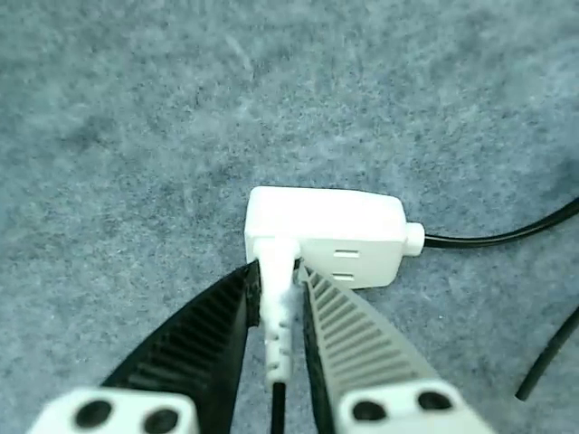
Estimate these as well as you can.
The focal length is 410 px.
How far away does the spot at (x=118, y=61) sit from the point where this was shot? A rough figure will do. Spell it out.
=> Seven inches.
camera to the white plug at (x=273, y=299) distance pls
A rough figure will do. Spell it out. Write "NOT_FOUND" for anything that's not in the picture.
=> Five inches.
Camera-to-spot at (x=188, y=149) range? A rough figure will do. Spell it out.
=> Eight inches.
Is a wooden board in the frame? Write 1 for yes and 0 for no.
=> 0
